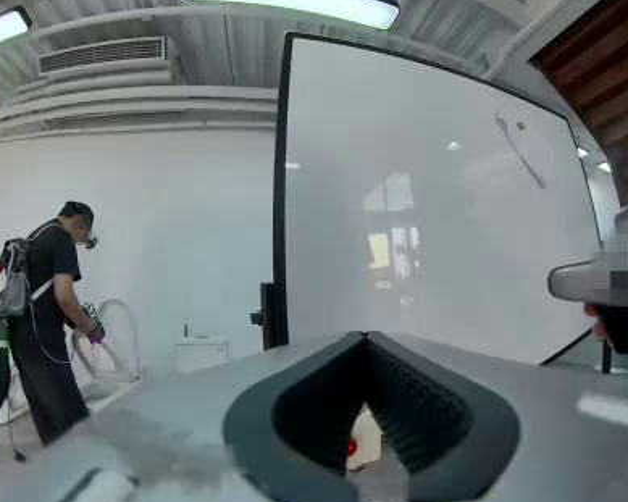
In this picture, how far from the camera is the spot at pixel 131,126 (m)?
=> ~1.805 meters
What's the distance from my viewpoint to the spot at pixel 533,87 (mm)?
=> ~1402 millimeters
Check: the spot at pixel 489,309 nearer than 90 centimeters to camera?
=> Yes
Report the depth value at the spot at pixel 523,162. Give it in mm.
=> ~528 millimeters
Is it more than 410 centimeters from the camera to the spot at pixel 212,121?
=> No
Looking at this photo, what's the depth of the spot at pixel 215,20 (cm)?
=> ~121.1 centimeters
